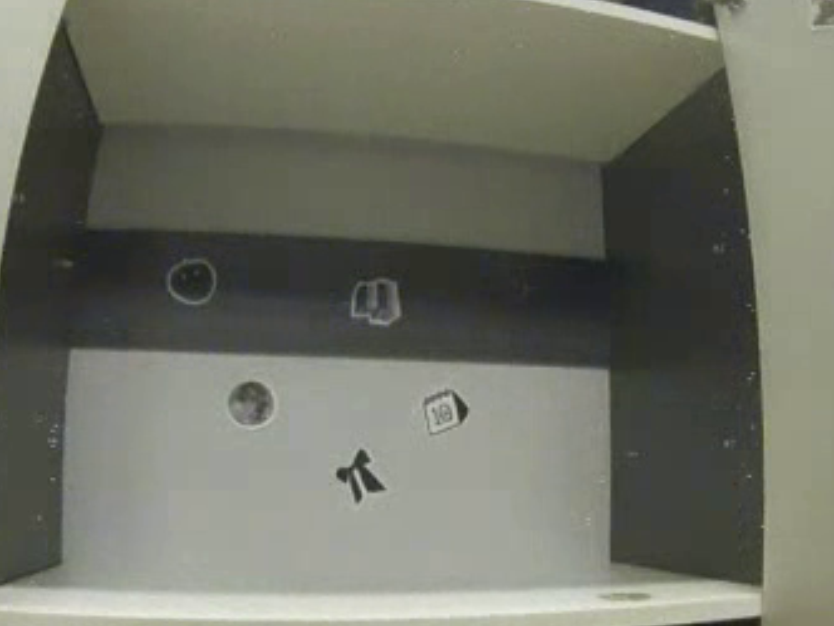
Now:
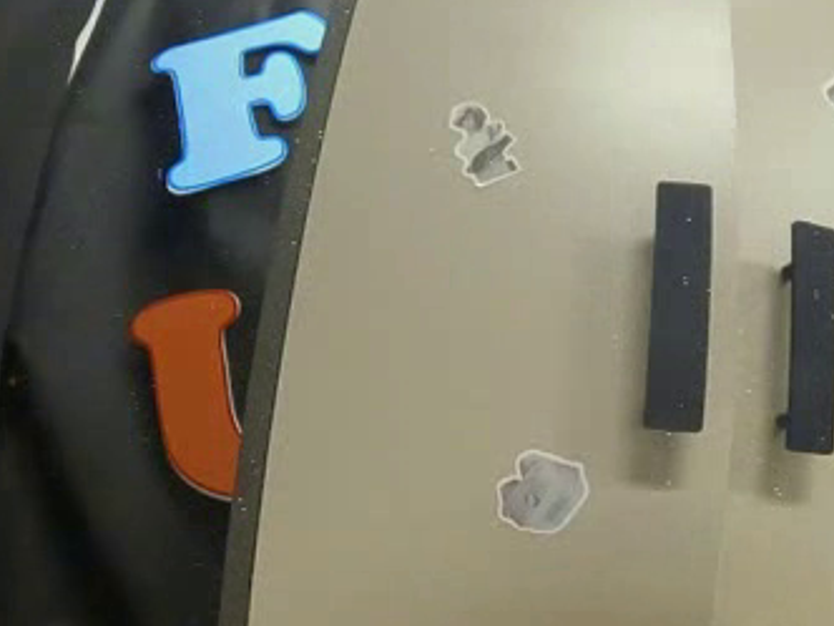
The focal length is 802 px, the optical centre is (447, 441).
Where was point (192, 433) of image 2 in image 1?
out of view
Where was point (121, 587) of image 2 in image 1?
out of view
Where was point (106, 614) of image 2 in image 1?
out of view
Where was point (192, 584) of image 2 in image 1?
out of view
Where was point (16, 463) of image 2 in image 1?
out of view
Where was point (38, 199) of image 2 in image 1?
out of view
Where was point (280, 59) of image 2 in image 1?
hidden
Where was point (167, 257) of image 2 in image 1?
out of view
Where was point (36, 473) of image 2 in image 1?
out of view
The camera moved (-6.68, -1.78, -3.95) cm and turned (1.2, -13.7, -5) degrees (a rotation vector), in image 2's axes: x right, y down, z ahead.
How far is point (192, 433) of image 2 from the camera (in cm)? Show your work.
Same point in image 1: out of view, so can't triangulate
Estimated depth ≈ 93.0 cm
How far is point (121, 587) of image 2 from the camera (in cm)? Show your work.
Same point in image 1: out of view, so can't triangulate
Estimated depth ≈ 91.8 cm
